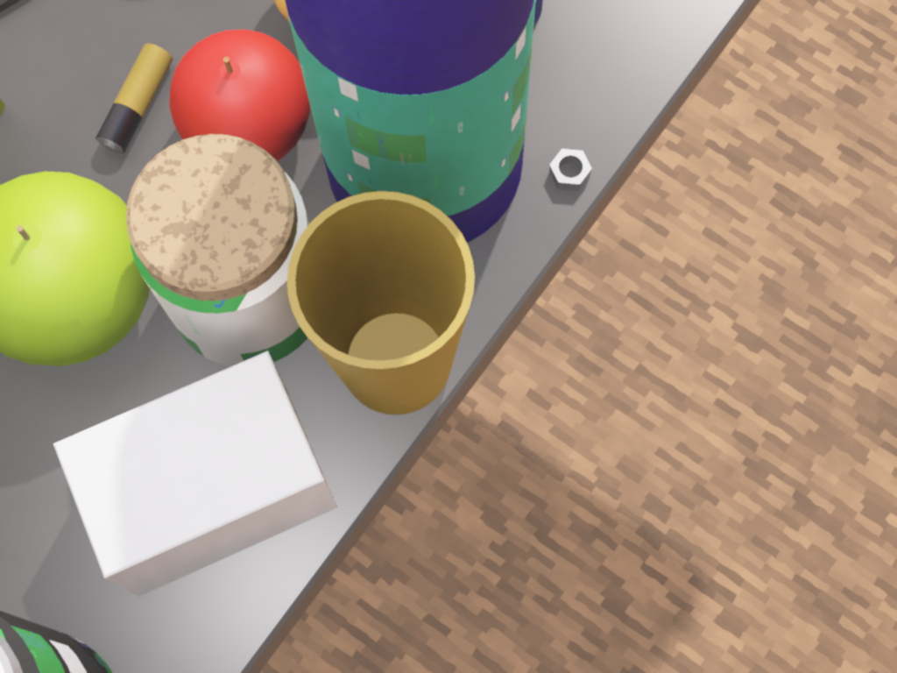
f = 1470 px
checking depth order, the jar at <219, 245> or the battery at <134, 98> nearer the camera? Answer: the jar
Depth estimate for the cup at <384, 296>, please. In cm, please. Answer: 61.6 centimeters
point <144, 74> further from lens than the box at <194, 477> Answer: yes
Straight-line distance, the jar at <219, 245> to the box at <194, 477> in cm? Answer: 8.9 centimeters
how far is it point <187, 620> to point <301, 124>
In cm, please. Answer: 21.4 centimeters
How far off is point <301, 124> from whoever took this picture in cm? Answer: 63.1 centimeters
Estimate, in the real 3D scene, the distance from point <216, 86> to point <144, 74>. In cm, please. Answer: 6.4 centimeters
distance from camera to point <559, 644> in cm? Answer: 137.0 centimeters
